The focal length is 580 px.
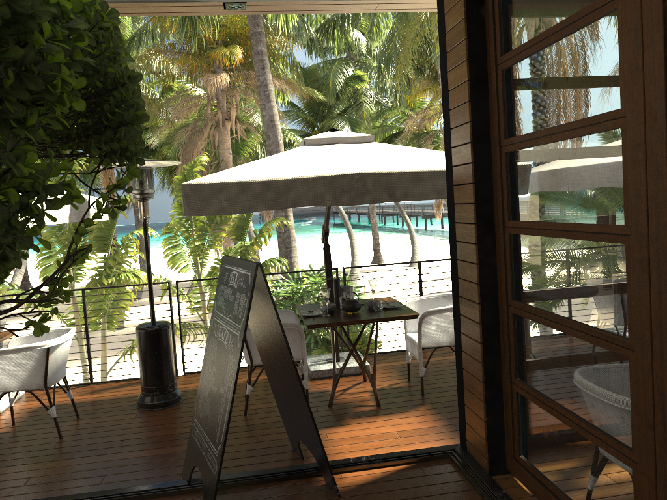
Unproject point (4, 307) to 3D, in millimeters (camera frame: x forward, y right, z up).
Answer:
(20735, -11798, -2466)

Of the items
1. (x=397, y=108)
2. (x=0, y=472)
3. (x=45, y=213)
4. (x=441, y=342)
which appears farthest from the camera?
(x=397, y=108)

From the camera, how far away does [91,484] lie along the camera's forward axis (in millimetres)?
3680

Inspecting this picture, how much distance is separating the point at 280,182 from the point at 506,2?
1701mm

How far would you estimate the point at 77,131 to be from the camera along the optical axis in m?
1.15

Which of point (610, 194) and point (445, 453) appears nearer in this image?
point (610, 194)

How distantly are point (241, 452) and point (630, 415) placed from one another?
8.61ft

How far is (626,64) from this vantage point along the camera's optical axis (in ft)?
7.00

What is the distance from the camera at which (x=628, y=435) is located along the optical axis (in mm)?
2320

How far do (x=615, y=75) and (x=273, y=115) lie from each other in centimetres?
1018

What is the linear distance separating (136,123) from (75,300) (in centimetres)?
1122

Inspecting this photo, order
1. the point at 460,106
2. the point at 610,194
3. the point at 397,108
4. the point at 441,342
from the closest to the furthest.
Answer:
1. the point at 610,194
2. the point at 460,106
3. the point at 441,342
4. the point at 397,108

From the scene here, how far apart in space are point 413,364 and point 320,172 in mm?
2763

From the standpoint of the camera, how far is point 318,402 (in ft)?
16.1

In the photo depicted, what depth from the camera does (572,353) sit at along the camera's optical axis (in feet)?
8.83

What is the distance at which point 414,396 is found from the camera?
4.91 m

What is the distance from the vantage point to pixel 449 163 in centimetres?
367

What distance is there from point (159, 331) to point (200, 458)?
1.88 meters

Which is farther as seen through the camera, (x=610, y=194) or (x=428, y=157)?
(x=428, y=157)

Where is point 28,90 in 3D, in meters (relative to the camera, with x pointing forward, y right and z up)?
(0.61, -0.32, 0.16)

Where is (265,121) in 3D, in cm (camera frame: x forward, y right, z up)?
(1198, -141, 244)

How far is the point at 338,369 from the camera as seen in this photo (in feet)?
18.4
